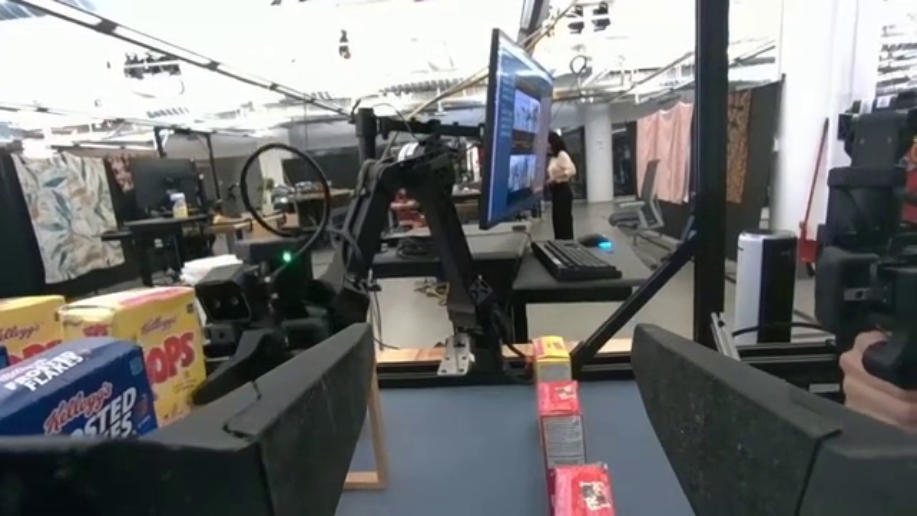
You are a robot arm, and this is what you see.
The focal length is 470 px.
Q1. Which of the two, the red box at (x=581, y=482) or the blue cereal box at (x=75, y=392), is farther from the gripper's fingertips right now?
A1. red box

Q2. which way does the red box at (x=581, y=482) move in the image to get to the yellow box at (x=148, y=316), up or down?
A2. up

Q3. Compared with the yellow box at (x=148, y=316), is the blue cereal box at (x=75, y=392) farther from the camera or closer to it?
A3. closer

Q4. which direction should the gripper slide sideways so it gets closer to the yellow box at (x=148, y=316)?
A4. left

